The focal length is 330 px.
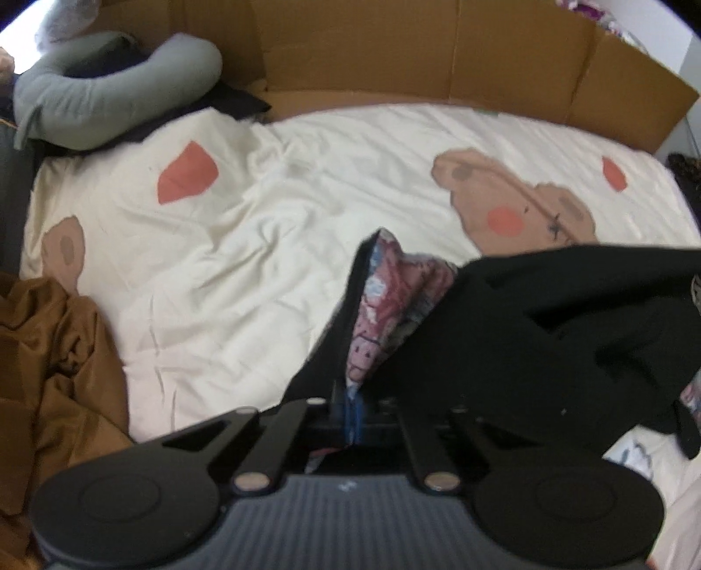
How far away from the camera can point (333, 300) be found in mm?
259

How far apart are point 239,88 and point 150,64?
18.9 cm

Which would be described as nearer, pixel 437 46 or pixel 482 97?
pixel 437 46

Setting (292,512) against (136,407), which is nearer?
(292,512)

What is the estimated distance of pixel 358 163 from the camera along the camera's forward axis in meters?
0.325

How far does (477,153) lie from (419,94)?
0.215 m

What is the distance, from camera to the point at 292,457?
7.1 centimetres

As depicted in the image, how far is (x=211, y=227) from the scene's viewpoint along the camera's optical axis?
0.280 meters

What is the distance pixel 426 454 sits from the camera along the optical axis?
2.64 inches

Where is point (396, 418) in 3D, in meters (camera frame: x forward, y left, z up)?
(0.092, -0.014, -0.033)

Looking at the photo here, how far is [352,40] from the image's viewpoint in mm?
366

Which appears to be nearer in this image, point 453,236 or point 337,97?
point 453,236

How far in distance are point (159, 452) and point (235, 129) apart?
0.352m

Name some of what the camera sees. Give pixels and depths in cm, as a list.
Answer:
- cream cover (272, 228): 28.9 cm
- grey neck pillow (110, 101): 22.9 cm

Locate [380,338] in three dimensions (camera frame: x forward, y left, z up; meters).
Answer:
(0.116, -0.011, -0.011)

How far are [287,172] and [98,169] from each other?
0.228 meters

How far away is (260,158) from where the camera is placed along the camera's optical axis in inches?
12.92

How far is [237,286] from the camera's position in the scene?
26.6 cm
